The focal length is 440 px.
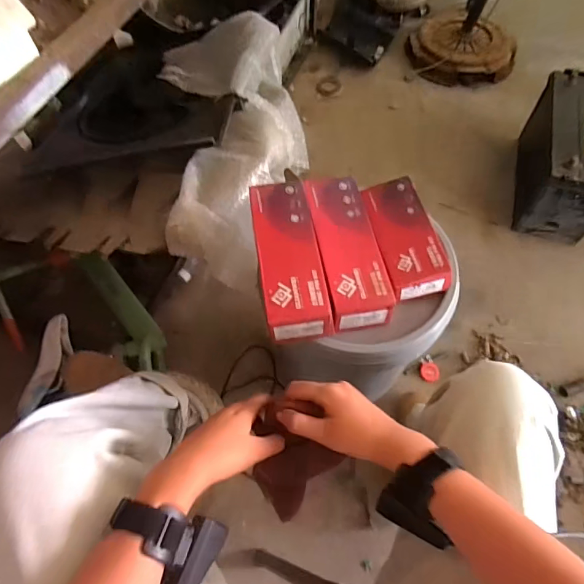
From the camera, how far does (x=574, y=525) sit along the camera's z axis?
2.659 ft

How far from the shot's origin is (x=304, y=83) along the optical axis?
1.460 meters

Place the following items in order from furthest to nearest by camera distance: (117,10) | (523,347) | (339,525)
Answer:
(523,347), (339,525), (117,10)

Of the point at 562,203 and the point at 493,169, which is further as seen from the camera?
the point at 493,169

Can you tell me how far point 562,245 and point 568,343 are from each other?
273 millimetres

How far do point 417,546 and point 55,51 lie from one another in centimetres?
73.6

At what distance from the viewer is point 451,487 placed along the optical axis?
14.35 inches

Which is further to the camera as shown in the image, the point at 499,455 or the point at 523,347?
the point at 523,347

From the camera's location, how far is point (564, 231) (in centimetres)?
109.9

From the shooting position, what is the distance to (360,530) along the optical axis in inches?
32.75

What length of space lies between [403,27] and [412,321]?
1.304m

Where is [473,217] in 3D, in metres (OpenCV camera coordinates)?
(0.484, -0.198, 1.163)

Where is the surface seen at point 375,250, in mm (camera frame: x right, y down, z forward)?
(119, -59, 618)

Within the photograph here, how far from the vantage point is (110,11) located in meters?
0.641

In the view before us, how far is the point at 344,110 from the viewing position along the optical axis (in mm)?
1397

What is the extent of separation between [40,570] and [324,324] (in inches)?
14.61

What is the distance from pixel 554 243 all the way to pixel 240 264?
83.1 cm

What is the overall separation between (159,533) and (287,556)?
22.04 inches

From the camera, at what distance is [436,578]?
15.62 inches

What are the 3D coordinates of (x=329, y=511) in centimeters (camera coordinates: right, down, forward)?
(7.2, 41.7, 83.5)

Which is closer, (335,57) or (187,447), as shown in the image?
(187,447)

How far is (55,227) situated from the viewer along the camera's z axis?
2.772 feet

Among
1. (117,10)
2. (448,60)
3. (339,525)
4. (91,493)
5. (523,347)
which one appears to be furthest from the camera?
(448,60)
